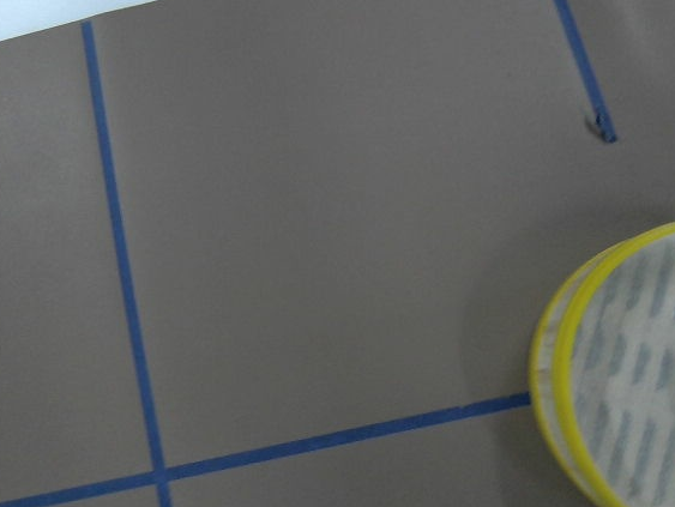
1. Estimate how far from the lens pixel (227, 83) is.
About 455 millimetres.
2. So how far away from us is pixel (604, 146) in this picture?
About 424 millimetres.
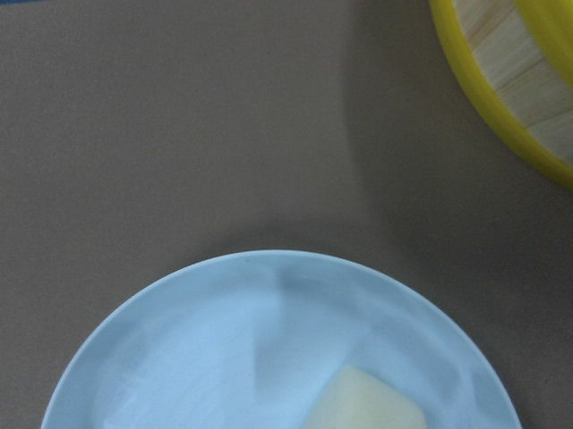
3. Estimate how far from the lens pixel (190, 256) is.
About 175 millimetres.
4. So how far away from us is pixel (80, 68) in this picture?
About 179 millimetres.
